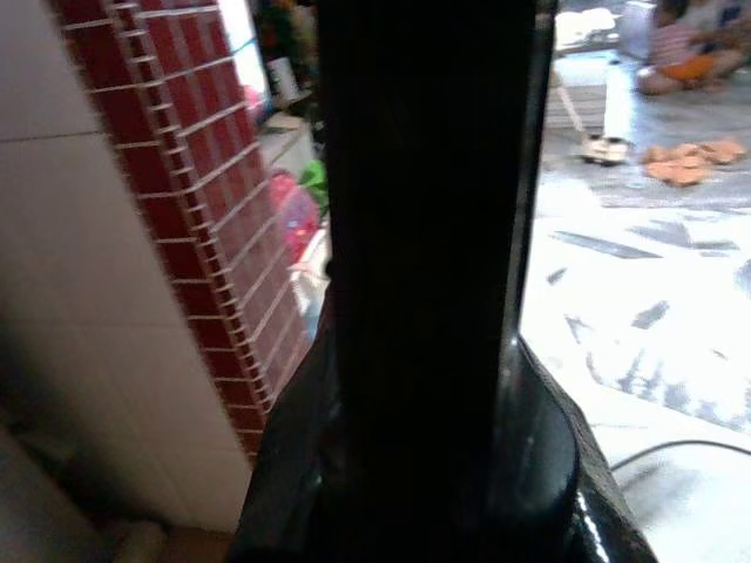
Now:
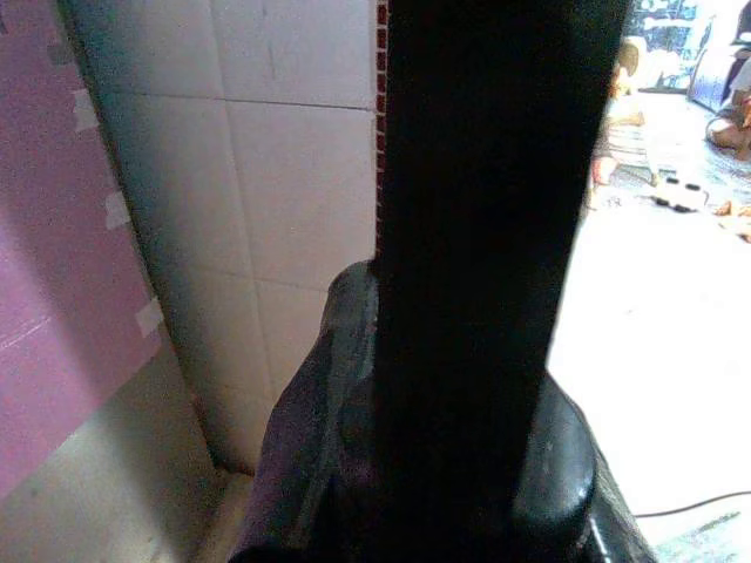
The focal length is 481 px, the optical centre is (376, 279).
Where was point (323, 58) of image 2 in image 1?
[24, 87]
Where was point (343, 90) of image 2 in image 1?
[58, 118]
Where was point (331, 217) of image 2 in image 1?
[108, 251]
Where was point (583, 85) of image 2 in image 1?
on the gripper
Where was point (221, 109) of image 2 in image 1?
out of view
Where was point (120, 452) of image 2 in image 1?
out of view
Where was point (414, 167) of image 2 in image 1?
on the gripper
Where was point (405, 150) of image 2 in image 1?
on the gripper
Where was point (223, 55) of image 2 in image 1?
out of view
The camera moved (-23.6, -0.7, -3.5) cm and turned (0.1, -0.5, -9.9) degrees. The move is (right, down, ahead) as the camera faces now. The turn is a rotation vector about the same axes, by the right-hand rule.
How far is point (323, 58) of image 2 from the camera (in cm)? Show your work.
Match in image 1: (24, 87)
Lens distortion: small
Corrected for the turn = (24, 87) rotated by (-0.1, 0.5, 9.9) degrees = (68, 32)
Parallax in x = 68 - 323 = -255 px
Pixels from centre = 68 - 376 = -308 px
Depth = (focal length * move right - pixels from centre * move ahead) / parallax = (481 * (-23.6) - (-308) * (-3.5)) / (-255) = (-11351.6 - 1078) / (-255) = -12429.6 / (-255) = 48.7 cm
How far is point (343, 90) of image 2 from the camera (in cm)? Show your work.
Match in image 1: (58, 118)
Lens distortion: small
Corrected for the turn = (58, 118) rotated by (-0.1, 0.5, 9.9) degrees = (96, 68)
Parallax in x = 96 - 343 = -247 px
Pixels from centre = 96 - 376 = -280 px
Depth = (focal length * move right - pixels from centre * move ahead) / parallax = (481 * (-23.6) - (-280) * (-3.5)) / (-247) = (-11351.6 - 980) / (-247) = -12331.6 / (-247) = 49.9 cm
